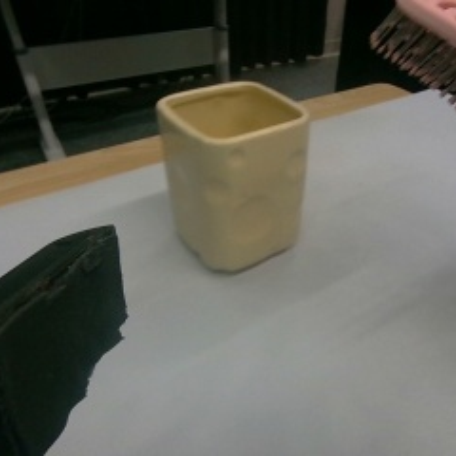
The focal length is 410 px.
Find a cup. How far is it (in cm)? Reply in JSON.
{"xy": [211, 156], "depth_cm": 23.9}
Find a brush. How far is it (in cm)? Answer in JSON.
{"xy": [451, 40], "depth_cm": 15.5}
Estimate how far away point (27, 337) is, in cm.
6.1
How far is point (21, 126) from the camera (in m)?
1.754
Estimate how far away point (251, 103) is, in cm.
31.3
